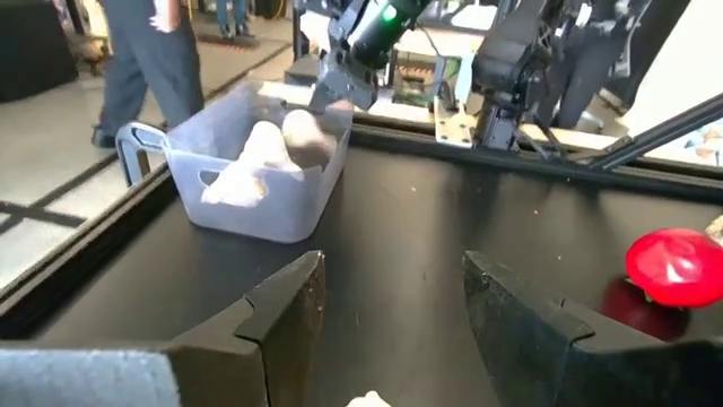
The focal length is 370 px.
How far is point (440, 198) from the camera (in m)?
0.42
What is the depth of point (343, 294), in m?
0.29
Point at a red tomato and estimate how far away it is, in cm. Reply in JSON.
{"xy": [673, 259], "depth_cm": 28.9}
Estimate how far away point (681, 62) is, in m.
2.65
